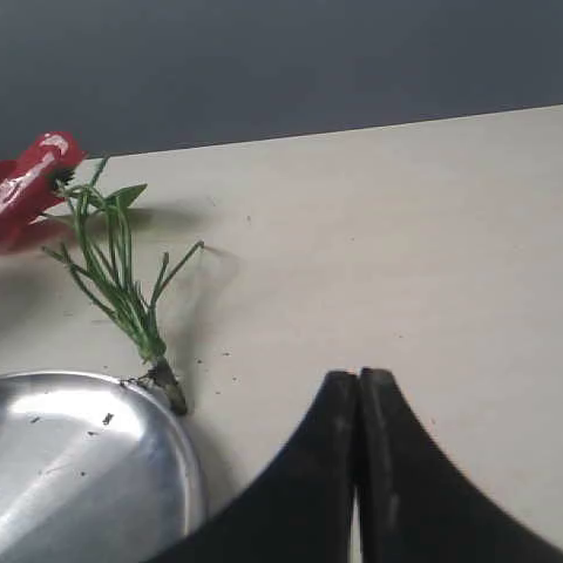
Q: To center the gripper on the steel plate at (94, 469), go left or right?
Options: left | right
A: left
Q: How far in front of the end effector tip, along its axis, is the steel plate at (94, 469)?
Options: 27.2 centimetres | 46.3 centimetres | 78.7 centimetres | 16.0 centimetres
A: 16.0 centimetres
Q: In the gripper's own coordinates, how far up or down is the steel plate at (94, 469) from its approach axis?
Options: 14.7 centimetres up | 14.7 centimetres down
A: 14.7 centimetres down
